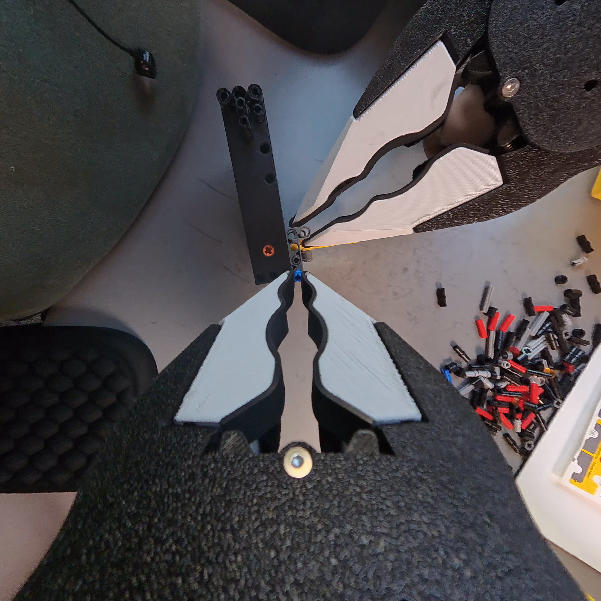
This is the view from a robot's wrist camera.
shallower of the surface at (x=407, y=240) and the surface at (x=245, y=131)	the surface at (x=245, y=131)
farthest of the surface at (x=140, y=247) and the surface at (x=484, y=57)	the surface at (x=140, y=247)
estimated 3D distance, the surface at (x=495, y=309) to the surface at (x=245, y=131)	23 cm
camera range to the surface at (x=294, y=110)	21 cm
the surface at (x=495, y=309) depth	21 cm
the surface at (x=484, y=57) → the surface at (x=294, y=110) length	15 cm
